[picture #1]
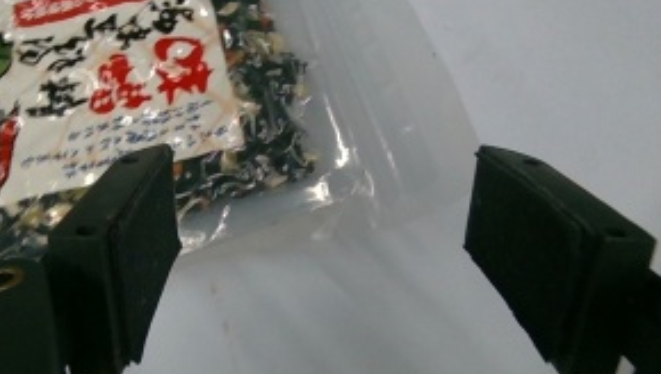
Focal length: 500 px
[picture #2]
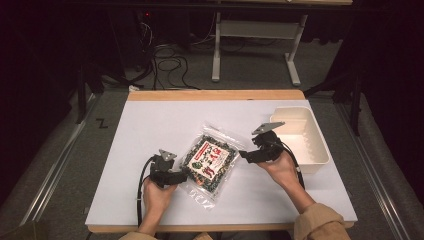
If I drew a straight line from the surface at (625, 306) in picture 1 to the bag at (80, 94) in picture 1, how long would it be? Best guess: 0.183m.
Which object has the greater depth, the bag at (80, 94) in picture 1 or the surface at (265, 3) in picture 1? The surface at (265, 3) in picture 1 is further away.
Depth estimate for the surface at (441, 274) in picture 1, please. About 0.189m from the camera.
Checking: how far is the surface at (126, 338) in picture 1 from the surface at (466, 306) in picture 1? About 0.139m, straight-line.
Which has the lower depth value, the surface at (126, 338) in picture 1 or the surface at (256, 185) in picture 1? The surface at (126, 338) in picture 1, I think.
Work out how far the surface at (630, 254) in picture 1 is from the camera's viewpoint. Maybe 0.073m.
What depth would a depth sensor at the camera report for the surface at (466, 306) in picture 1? Around 0.186m.
